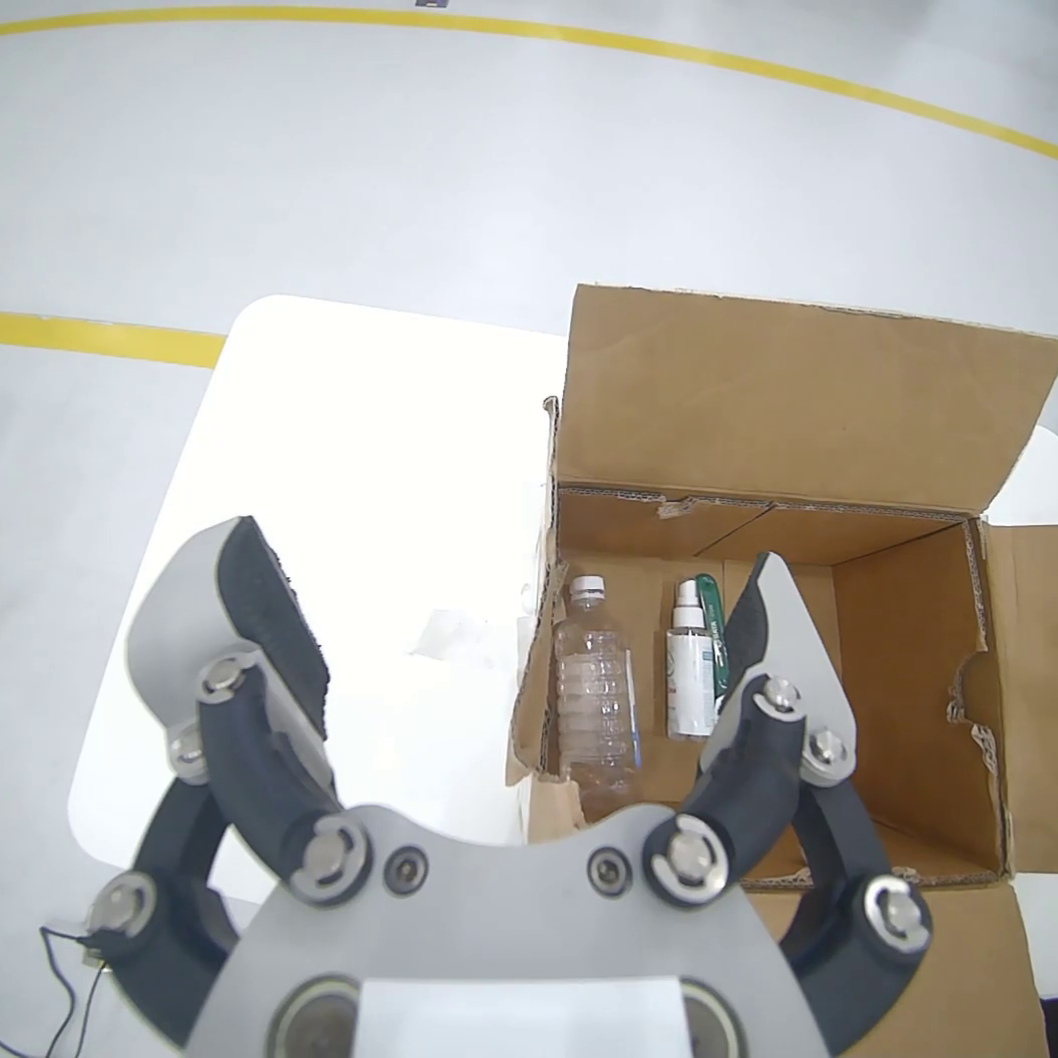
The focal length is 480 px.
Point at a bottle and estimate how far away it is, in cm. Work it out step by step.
Position in the image: (692, 695)
Endpoints: (690, 579), (692, 737)
Size in pixels = sqrt((692 - 690)^2 + (737 - 579)^2) = 158 px
Physical size ≈ 13.5 cm
Depth = focal length * physical size / size in pixels = 480 * 13.5 / 158 = 41.0 cm
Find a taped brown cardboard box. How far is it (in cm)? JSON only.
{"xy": [1004, 666], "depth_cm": 29.8}
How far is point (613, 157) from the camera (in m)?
1.39
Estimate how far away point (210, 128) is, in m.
1.39
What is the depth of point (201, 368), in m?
1.19
